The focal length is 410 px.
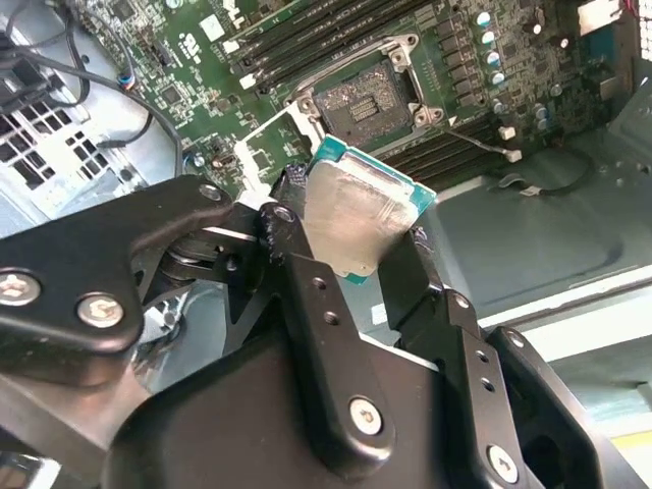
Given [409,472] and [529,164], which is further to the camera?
[529,164]

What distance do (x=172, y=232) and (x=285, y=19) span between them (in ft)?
0.730

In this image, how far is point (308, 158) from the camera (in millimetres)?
319

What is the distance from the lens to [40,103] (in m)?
0.288

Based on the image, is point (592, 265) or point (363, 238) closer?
point (363, 238)

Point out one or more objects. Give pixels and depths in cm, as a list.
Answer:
- cpu cover (273, 143): 31.3 cm

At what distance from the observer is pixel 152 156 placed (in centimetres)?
33.5

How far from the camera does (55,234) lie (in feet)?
0.224

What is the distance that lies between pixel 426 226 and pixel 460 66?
115 mm

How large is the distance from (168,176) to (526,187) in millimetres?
286

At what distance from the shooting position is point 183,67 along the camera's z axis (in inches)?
11.10

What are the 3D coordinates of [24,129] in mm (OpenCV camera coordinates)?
(-201, -76, 269)

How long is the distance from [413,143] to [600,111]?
0.136m

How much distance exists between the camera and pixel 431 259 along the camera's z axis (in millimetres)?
139

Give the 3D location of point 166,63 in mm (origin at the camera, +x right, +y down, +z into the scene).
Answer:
(-110, -125, 280)

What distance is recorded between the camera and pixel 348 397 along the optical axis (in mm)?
63

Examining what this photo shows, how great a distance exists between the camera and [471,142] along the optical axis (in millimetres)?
308
